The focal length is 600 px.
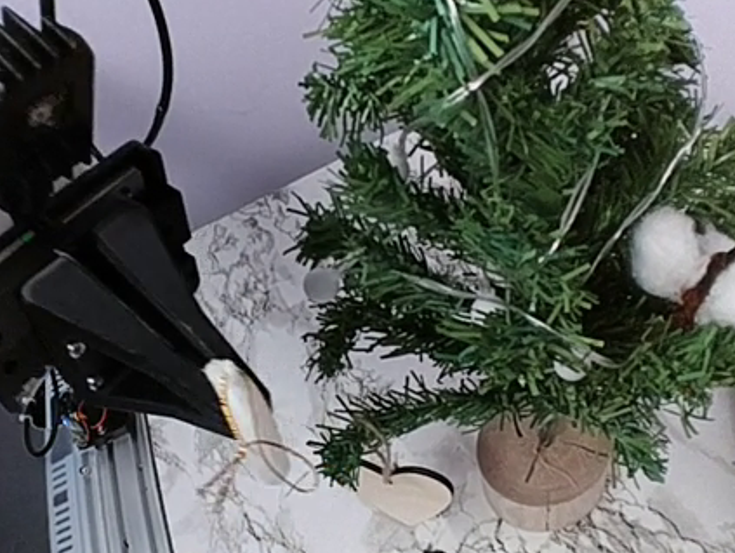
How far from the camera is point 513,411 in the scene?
0.29 meters

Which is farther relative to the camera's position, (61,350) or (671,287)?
(671,287)

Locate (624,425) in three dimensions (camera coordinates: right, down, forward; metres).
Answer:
(0.096, 0.054, 0.204)

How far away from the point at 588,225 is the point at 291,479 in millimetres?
346

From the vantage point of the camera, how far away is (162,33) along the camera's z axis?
634 millimetres

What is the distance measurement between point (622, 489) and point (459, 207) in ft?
0.96

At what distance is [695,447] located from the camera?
1.300 ft

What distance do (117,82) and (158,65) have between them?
5.5 cm

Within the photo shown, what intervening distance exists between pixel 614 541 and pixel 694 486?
7.4 centimetres

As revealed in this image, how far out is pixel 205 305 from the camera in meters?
0.66

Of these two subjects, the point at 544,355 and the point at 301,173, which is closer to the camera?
the point at 544,355

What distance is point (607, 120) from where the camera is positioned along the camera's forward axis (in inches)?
6.62

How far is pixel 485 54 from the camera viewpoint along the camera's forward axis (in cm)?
14.9

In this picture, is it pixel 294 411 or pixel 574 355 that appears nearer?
pixel 574 355

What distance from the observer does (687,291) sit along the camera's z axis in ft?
0.74

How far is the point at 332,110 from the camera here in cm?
22.9

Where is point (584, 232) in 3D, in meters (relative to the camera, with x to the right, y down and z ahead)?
(0.085, -0.017, 0.224)

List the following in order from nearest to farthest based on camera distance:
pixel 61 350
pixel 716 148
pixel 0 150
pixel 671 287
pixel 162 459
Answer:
1. pixel 0 150
2. pixel 61 350
3. pixel 716 148
4. pixel 671 287
5. pixel 162 459

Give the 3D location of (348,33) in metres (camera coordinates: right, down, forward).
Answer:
(-0.006, -0.088, 0.207)

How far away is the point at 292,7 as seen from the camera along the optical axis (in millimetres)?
690

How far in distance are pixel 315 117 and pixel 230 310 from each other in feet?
1.43

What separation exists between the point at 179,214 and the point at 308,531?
0.30m

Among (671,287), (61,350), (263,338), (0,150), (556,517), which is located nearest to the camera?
(0,150)
